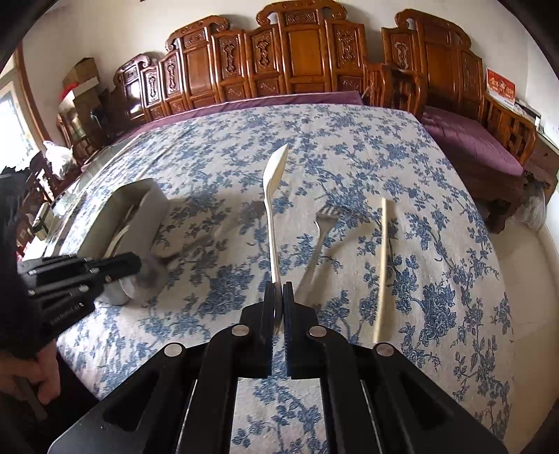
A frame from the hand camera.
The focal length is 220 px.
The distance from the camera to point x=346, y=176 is 32 cm.
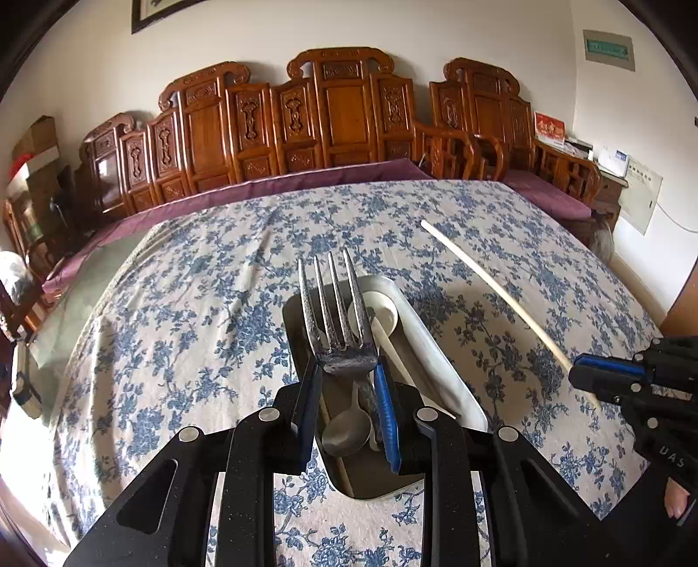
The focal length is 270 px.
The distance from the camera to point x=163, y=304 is 36 cm.
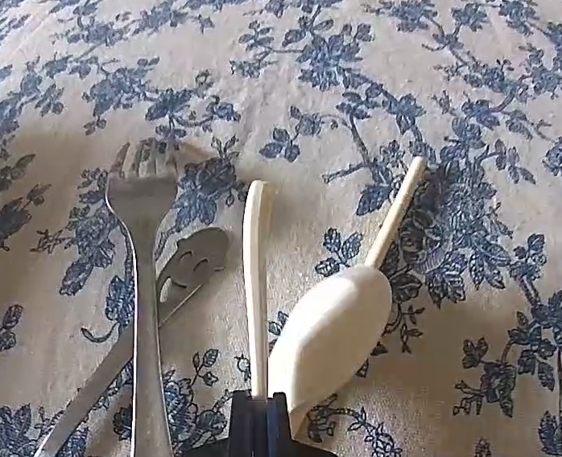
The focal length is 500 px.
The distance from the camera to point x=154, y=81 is 24 cm.
